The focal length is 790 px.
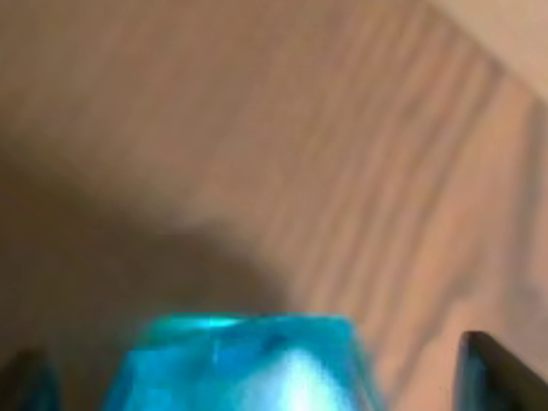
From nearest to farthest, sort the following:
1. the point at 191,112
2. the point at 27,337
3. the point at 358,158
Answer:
the point at 27,337 → the point at 191,112 → the point at 358,158

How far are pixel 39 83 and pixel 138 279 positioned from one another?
0.058m

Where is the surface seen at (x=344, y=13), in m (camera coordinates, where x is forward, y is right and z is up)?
(0.263, 0.024, 0.066)

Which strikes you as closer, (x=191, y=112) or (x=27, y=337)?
(x=27, y=337)

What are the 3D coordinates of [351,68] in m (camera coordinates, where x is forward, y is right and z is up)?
(0.261, 0.026, 0.046)

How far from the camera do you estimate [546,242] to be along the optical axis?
0.969 ft

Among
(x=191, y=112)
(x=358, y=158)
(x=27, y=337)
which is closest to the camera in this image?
(x=27, y=337)

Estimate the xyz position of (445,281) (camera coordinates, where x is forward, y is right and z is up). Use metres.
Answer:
(0.265, 0.056, -0.024)

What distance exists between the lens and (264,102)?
0.239m

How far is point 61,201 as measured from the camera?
0.200 metres

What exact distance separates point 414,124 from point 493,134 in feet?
0.127

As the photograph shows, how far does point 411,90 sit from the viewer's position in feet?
0.897

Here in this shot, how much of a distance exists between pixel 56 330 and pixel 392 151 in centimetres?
12.6

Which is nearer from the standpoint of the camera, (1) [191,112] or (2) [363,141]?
(1) [191,112]

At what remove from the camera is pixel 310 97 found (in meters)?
0.249

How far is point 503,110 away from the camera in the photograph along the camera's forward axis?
0.296m

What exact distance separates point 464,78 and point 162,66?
12.1cm

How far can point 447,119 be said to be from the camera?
0.280 m

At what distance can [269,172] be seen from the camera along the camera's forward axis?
9.27 inches

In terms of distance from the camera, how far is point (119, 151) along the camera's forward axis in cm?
21.1

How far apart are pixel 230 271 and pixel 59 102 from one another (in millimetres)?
66

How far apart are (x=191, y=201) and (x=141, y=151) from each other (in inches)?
0.79

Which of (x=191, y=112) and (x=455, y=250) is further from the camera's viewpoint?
(x=455, y=250)
